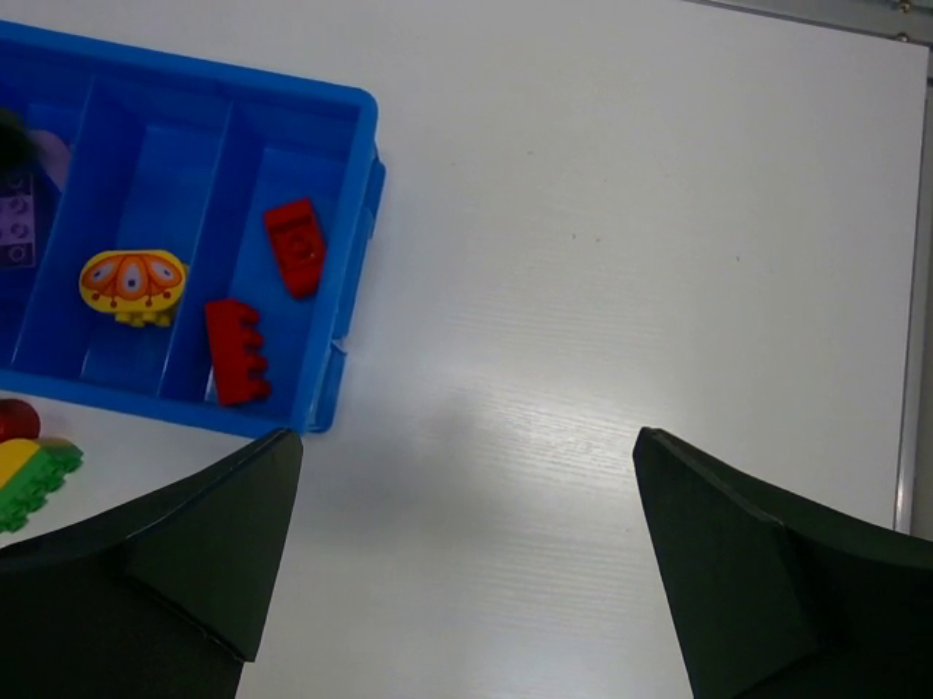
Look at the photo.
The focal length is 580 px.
Image-space vertical direction needed to move the red lego at pixel (238, 360) onto the green-on-yellow lego at pixel (34, 465): up or down? -> down
Looking at this image, is the red lego at pixel (238, 360) placed to the right or the left of the green-on-yellow lego at pixel (34, 465)? -> right
Toward which side of the frame must the blue tray at pixel (190, 146) be moved to get to the green-on-yellow lego at pixel (34, 465)? Say left or right. -> left
Which side of the image would the purple lego at pixel (18, 203) move toward on its way to the blue tray at pixel (190, 146), the left or the right? -> right
Is the red lego at pixel (238, 360) less than 1 centimeter in width? Yes or no? -> no
